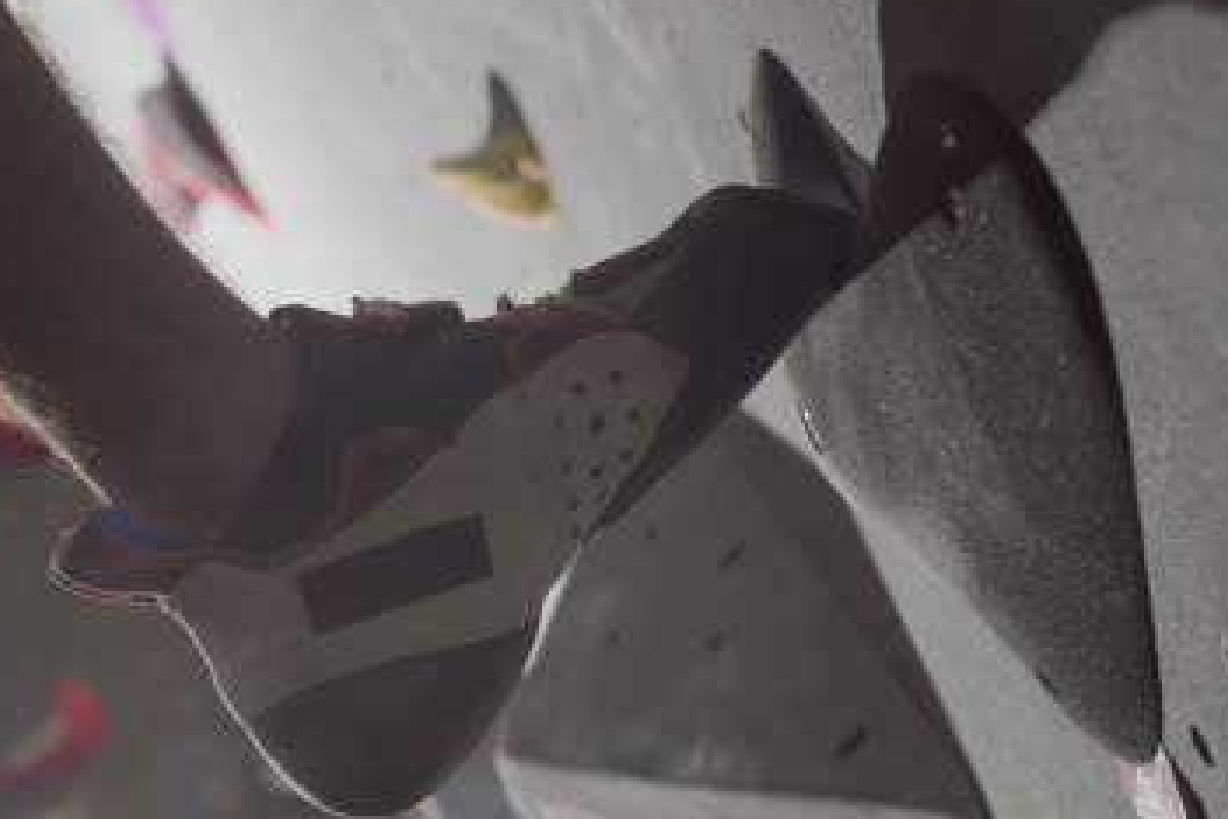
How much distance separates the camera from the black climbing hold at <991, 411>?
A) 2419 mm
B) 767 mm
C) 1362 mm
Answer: B)
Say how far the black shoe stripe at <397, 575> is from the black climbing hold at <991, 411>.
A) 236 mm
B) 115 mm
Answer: A)
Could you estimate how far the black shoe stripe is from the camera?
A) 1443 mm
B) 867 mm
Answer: B)
